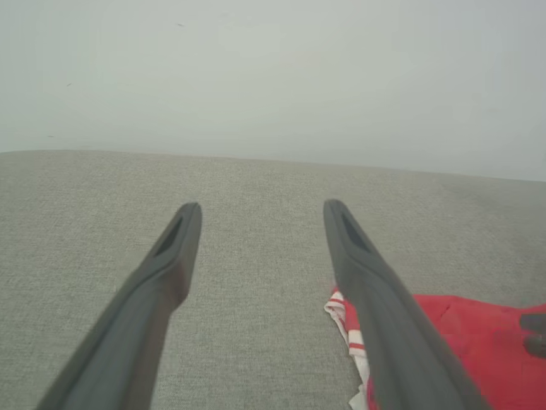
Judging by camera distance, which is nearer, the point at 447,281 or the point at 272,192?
the point at 447,281

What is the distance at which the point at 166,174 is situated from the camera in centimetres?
42.1

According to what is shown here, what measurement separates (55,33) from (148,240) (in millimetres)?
468

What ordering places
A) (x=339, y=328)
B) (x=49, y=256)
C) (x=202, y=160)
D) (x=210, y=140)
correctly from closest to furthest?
1. (x=339, y=328)
2. (x=49, y=256)
3. (x=202, y=160)
4. (x=210, y=140)

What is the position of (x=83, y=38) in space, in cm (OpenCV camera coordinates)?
(-33.3, -29.3, 52.2)

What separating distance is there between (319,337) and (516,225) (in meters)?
0.334

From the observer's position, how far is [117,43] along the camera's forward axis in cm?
53.1

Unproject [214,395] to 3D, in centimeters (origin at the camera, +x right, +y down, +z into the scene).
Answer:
(-3.9, 12.6, 21.1)

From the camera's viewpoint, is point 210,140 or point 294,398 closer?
point 294,398

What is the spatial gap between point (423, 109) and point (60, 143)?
768 millimetres

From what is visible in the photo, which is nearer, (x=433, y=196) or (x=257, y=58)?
(x=433, y=196)

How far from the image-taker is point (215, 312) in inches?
10.07

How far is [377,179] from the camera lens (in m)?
0.468

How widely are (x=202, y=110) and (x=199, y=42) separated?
0.411 feet

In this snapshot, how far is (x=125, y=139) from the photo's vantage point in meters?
0.641

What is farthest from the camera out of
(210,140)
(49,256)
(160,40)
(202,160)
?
(210,140)

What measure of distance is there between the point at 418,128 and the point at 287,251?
51.2 cm

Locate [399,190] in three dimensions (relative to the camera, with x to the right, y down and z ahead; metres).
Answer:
(0.183, -0.021, 0.445)

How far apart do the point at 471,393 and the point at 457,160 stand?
795 mm

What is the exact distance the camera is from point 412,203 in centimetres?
41.5

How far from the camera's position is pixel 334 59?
0.567 meters

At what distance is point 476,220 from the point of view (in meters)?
0.398

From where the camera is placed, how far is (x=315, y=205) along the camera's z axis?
38.6 cm
